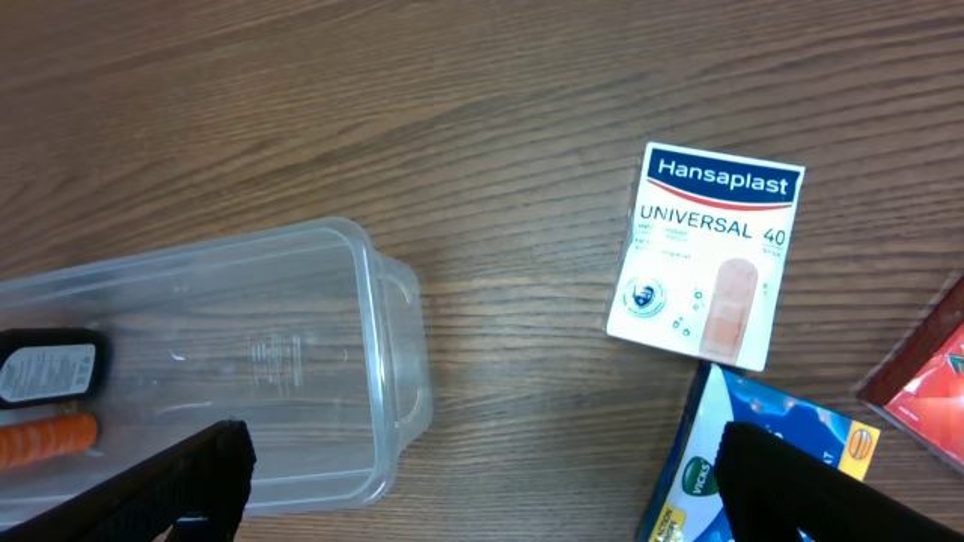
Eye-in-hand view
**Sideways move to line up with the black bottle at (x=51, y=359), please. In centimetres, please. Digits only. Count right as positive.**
-28.5

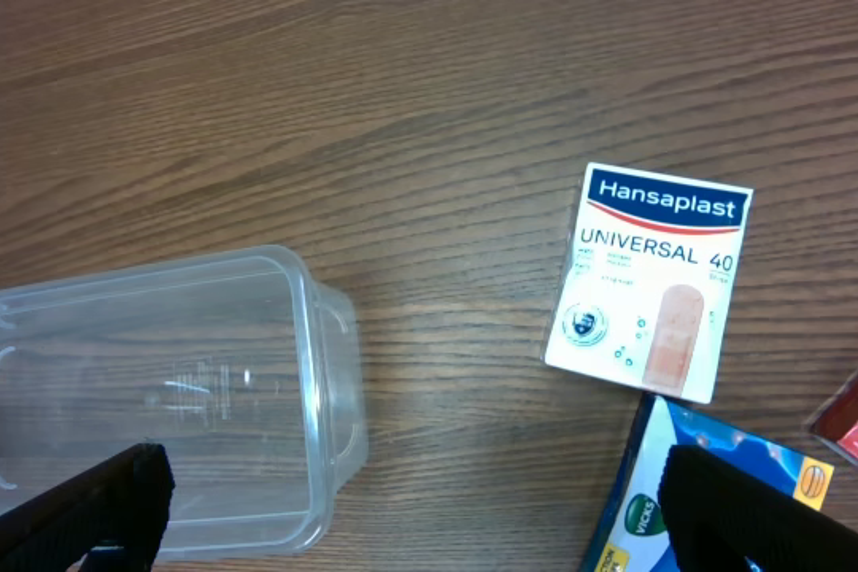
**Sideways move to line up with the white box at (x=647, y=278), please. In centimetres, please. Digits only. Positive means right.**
11.5

